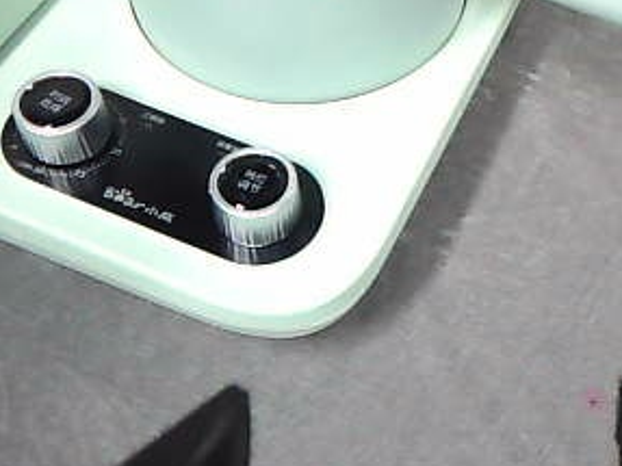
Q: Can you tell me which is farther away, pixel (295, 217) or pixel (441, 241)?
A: pixel (441, 241)
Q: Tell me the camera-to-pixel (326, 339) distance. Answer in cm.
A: 41.4 centimeters
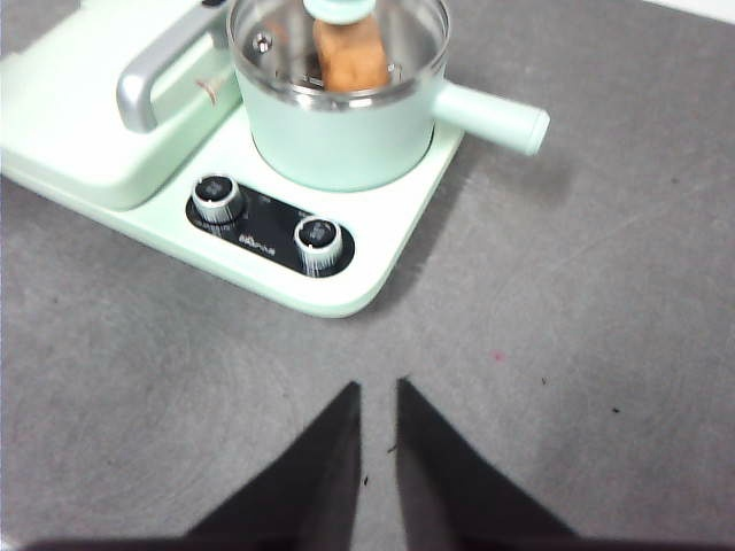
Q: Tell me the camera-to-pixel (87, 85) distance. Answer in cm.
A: 40.7 centimeters
